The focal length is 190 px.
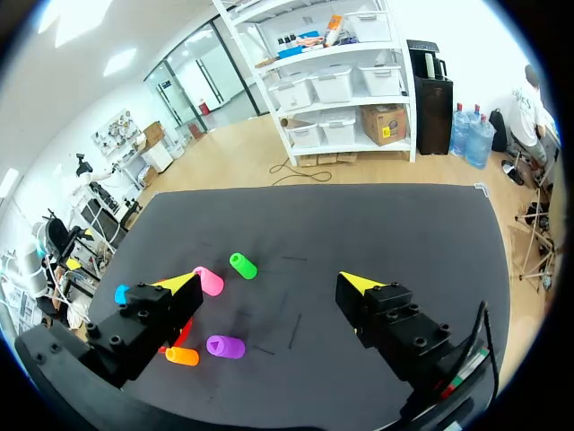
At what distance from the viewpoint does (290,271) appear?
0.983ft

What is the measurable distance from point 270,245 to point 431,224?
300 mm

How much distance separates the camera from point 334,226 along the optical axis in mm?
324

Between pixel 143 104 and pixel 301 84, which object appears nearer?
pixel 301 84

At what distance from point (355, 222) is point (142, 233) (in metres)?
0.709

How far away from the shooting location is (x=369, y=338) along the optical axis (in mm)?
63

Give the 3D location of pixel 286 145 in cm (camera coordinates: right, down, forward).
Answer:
(9.9, -56.9, 163.2)

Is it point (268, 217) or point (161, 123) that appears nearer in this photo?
point (268, 217)

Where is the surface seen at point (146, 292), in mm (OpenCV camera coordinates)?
(-56, 36, 63)

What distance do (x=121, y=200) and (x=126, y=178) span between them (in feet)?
1.525

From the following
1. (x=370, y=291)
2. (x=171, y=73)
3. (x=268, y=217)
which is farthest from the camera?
(x=171, y=73)

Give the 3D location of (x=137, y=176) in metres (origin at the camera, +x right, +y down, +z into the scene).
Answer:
(-2.888, -0.696, 3.175)

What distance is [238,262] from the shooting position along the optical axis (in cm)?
28.5

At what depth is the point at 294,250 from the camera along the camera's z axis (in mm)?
322

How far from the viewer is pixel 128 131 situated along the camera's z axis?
2770 mm

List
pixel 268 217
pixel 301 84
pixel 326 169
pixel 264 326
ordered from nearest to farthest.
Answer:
1. pixel 264 326
2. pixel 268 217
3. pixel 301 84
4. pixel 326 169

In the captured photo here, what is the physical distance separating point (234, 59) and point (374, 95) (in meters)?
2.949

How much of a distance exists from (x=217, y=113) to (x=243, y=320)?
429.3 centimetres

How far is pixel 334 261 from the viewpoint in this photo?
0.281 m

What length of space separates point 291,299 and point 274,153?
6.425 ft

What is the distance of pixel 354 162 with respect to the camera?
1.490 meters

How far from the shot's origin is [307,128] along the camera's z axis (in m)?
1.435

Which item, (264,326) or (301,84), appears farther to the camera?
(301,84)
